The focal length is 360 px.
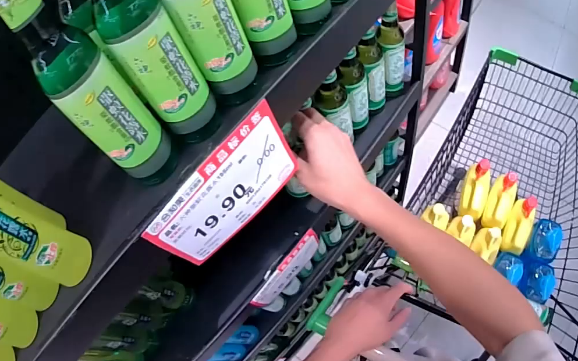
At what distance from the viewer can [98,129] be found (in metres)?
0.216

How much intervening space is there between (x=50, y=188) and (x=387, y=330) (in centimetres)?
44.0

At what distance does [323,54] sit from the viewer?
311 millimetres

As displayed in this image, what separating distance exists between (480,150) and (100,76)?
1.122m

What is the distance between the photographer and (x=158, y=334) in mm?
549

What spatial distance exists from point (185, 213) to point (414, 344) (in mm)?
1254

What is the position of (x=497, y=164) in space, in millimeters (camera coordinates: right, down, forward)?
(666, -32, 1006)

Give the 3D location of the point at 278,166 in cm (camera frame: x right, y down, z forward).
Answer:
(-1.0, -1.3, 33.7)

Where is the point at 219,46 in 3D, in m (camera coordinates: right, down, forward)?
(-0.052, -0.100, 0.252)

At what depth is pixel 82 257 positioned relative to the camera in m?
0.269

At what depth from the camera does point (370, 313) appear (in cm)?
43.3

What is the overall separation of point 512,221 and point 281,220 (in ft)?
1.952

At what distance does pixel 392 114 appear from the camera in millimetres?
608

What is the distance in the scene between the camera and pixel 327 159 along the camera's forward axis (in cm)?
36.8

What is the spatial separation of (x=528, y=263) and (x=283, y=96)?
0.801m

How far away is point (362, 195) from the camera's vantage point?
0.361 m

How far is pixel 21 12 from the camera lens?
14.0 cm

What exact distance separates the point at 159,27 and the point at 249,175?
0.487 feet
